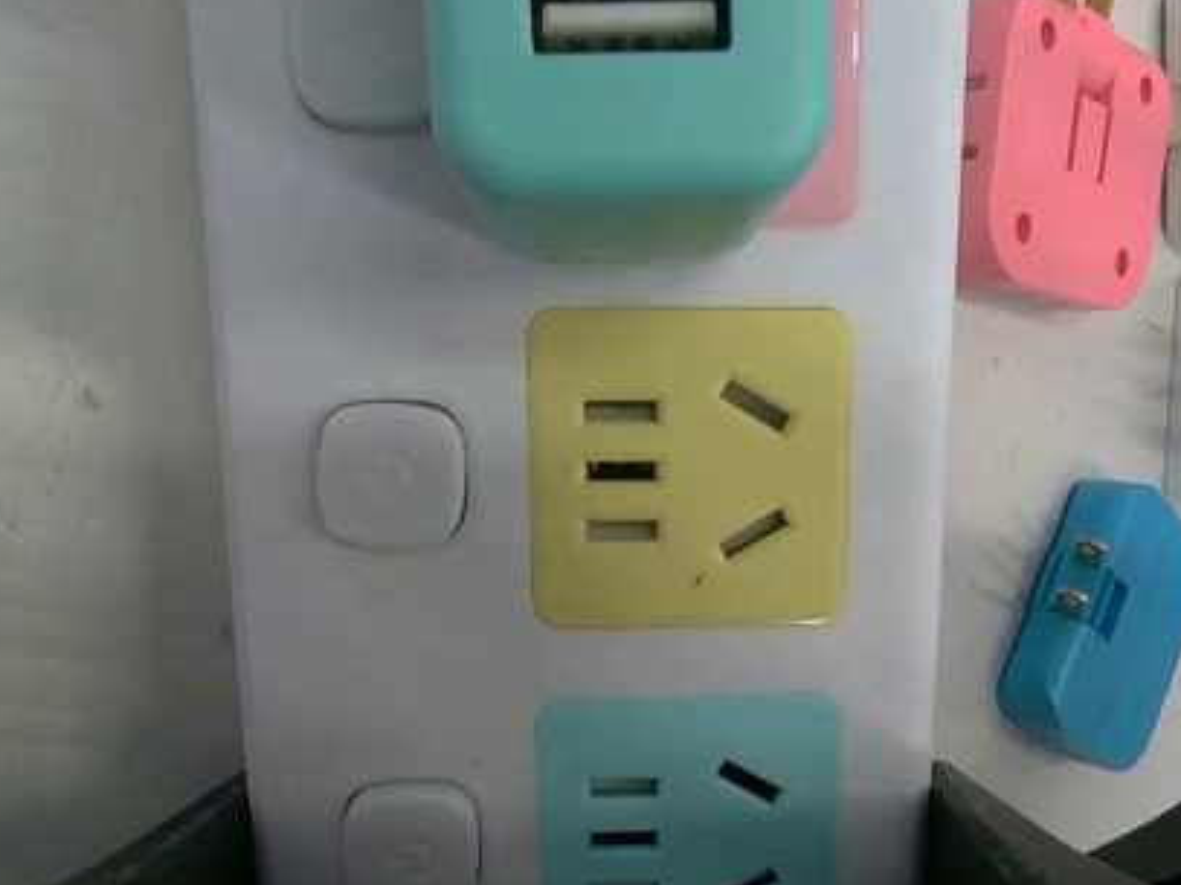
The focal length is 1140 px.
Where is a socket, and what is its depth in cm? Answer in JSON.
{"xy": [686, 427], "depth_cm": 12.2}
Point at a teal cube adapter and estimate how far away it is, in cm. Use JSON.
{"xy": [634, 82], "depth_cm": 8.7}
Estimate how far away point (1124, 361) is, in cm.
28.0
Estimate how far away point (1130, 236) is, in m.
0.243
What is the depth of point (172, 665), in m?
0.139
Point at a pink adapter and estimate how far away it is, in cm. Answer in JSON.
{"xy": [1066, 103], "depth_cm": 22.0}
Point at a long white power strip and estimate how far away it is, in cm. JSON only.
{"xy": [587, 871], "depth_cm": 13.0}
